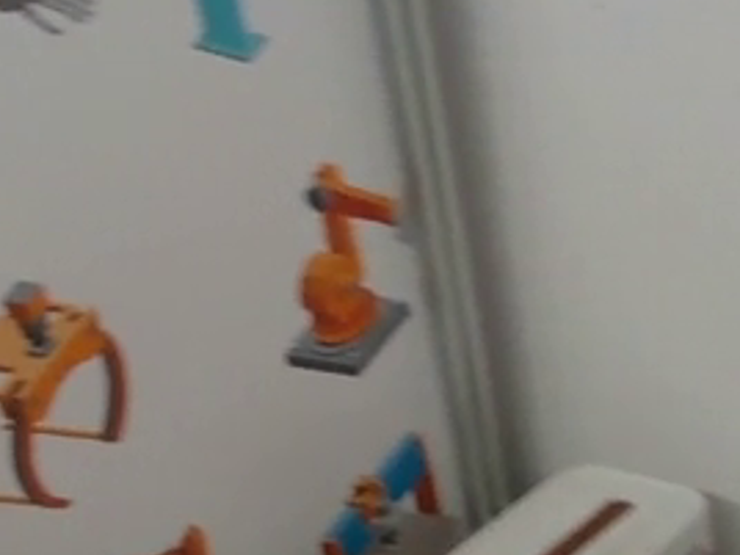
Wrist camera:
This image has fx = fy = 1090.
the spot at pixel (109,365) observed depth (inches): 33.0
distance from the spot at pixel (363,498) to the spot at pixel (352,371) (inches): 4.9
distance the spot at pixel (200,26) to the spot at pixel (230,200) (inches): 5.3
measured depth of the spot at pixel (230,200) (inches): 34.5
the spot at pixel (512,244) vs the spot at pixel (200,26) nearer: spot at pixel (200,26)
lens-to-spot at pixel (352,371) distance (inches): 38.1
the spot at pixel (75,385) camera depth (inches): 32.5
